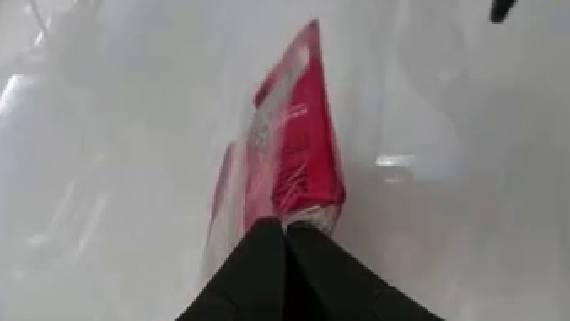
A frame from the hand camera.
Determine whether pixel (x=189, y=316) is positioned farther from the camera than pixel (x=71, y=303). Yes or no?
no
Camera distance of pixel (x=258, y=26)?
33.9 cm
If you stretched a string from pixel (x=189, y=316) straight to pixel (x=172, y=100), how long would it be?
27.0 cm
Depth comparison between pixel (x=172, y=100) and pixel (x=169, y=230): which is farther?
pixel (x=172, y=100)
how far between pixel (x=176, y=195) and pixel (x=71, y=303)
7.7 cm
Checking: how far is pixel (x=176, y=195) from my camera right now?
28.8 cm
